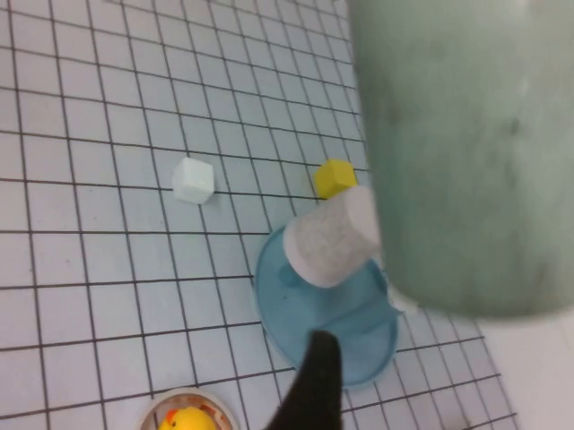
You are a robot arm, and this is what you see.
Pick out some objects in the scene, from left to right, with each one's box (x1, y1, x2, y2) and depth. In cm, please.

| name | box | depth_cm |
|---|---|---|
| small round bowl | [136, 388, 239, 430] | 43.0 |
| white cube | [172, 158, 214, 204] | 52.7 |
| blue plate | [255, 228, 400, 388] | 47.9 |
| white cup | [283, 185, 381, 288] | 46.4 |
| yellow cube | [314, 159, 357, 199] | 62.0 |

